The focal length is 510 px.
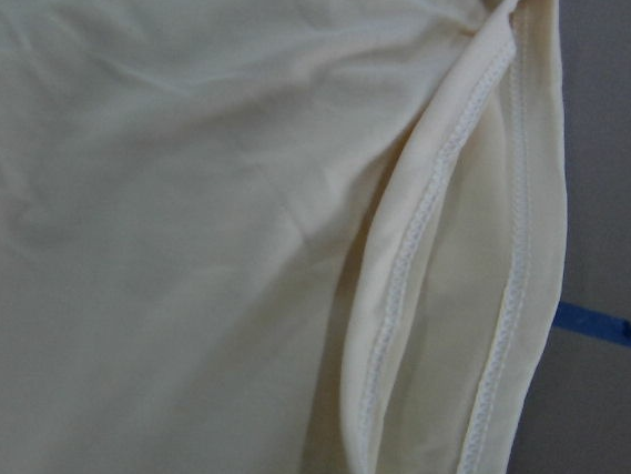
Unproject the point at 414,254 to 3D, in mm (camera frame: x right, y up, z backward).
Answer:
(35, -6, -183)

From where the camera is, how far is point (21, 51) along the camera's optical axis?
8.01 inches

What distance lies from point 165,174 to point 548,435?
6.49 inches

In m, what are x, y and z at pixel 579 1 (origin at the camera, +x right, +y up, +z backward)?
(0.121, 0.108, -0.234)

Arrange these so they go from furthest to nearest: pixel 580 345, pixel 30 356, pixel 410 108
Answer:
1. pixel 410 108
2. pixel 580 345
3. pixel 30 356

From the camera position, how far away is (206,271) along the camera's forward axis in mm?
182

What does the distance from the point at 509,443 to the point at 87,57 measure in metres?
0.214

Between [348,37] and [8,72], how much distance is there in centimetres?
13.7

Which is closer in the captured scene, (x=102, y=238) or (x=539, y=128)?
(x=102, y=238)

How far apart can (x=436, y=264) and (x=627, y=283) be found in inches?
2.98

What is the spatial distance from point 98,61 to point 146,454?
14.9 centimetres

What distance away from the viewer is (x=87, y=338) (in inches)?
6.71

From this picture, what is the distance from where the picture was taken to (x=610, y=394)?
7.27 inches

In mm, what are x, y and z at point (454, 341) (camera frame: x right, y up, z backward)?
(49, -37, -182)

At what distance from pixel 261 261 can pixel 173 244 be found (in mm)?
32

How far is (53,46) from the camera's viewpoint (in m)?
0.205

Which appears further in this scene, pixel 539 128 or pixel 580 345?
pixel 539 128

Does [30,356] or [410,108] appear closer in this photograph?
[30,356]

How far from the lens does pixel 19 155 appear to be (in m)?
0.183

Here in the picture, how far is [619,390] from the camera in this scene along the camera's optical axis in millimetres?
185

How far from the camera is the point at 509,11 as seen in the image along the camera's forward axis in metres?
0.223

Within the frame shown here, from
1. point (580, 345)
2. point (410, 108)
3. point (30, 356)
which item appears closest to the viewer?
point (30, 356)

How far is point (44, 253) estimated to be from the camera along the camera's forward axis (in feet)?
0.586
